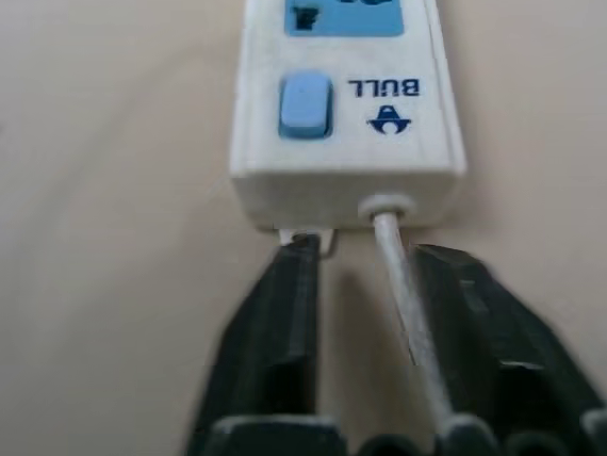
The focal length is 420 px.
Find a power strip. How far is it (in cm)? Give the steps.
Location: (346, 84)
Edge pixels: (236, 93), (453, 93)
Size in pixels = 453 − 236 = 217 px
Actual size ≈ 5.8 cm
Depth = focal length × actual size / size in pixels = 420 × 5.8 / 217 = 11.2 cm
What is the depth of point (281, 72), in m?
0.11
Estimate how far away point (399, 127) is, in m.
0.11
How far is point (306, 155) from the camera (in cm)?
10.1
